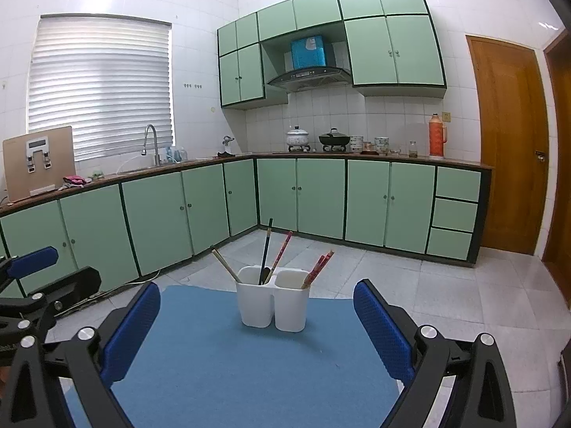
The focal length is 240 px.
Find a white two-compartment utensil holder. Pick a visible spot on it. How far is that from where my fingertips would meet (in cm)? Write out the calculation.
Where the fingertips would meet: pixel (259, 279), depth ≈ 12.9 cm
White two-compartment utensil holder: pixel (281, 299), depth ≈ 44.3 cm
Forward = object depth − fingertip depth = 44.3 − 12.9 = 31.4 cm
Right of the fingertips ≈ 4.6 cm
Down from the fingertips ≈ 12.9 cm
Total distance = √(forward² + right² + down²) = √(31.4² + 4.6² + 12.9²) = 34.3 cm
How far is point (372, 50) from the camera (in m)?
1.422
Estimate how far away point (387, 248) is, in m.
1.738
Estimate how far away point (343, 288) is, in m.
1.405
